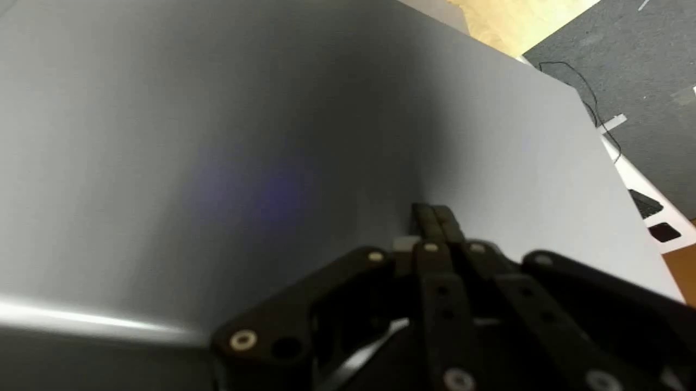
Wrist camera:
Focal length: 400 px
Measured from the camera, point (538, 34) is 70.7 cm away.
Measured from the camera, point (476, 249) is 12.7 cm away.
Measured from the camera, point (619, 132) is 201.6 cm away.
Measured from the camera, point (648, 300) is 10.1 cm away.
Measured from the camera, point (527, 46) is 72.5 cm away.
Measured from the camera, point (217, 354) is 8.1 cm away.
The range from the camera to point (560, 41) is 161.7 cm.
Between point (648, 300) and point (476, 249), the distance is 4.5 cm.
